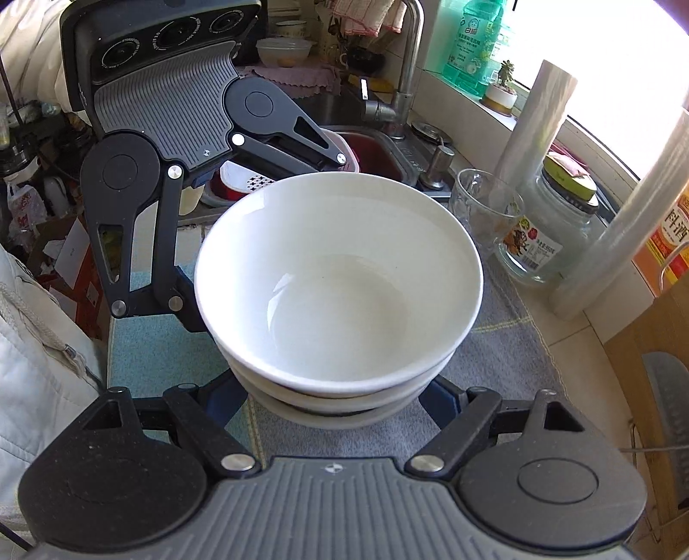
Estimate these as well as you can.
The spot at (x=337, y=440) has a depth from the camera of 223 mm.
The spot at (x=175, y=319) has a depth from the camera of 266 mm.
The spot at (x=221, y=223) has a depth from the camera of 121 mm.
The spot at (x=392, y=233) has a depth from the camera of 144 mm.
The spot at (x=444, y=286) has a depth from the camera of 121 mm.
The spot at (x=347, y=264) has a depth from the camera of 155 mm.
